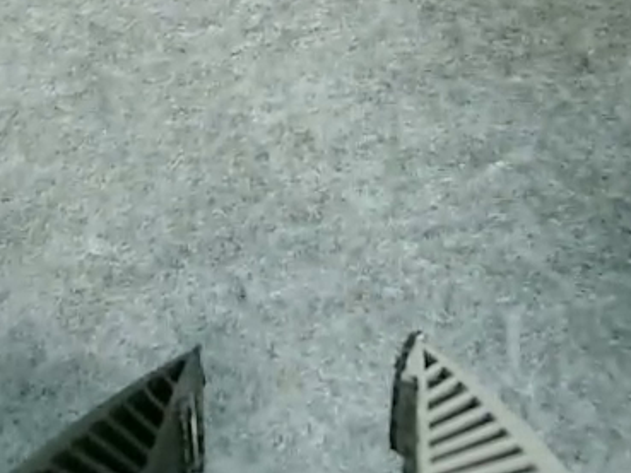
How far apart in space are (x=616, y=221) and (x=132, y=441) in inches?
5.61

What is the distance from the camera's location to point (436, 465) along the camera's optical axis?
9.7 centimetres

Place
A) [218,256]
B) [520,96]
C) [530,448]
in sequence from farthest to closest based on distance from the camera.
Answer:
[520,96] → [218,256] → [530,448]

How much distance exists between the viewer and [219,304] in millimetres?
196

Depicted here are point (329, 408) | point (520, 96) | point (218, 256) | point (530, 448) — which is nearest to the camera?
point (530, 448)

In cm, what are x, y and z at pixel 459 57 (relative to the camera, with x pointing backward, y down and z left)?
(-23.4, -5.3, -4.2)

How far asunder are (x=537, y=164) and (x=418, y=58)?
4.9 cm

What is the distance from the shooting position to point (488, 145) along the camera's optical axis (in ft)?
0.711

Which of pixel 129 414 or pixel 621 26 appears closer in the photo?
pixel 129 414

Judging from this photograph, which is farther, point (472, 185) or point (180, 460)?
point (472, 185)

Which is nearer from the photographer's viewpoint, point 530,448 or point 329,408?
point 530,448

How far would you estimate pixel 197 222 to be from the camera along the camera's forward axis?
0.688 feet

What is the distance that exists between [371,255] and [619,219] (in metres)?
0.062

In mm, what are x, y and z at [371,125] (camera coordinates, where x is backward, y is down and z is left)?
(-223, -32, -16)

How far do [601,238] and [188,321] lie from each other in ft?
0.344

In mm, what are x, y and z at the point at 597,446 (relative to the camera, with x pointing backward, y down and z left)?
(-174, 46, -61)

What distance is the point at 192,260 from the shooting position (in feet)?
0.668

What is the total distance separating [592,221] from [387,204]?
0.051 metres

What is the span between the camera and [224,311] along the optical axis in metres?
0.195

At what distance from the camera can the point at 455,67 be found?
232 millimetres

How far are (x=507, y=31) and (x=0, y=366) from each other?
0.565 feet

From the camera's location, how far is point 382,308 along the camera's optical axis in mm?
193

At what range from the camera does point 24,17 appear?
0.258m
